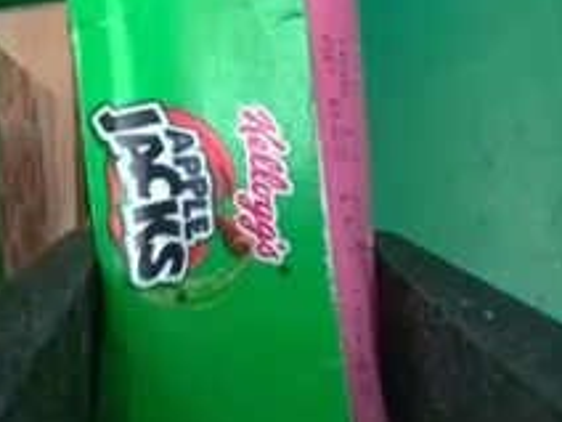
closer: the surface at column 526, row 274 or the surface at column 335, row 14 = surface at column 335, row 14
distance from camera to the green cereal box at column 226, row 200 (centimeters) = 8.9
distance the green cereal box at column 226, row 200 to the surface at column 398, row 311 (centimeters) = 2.2
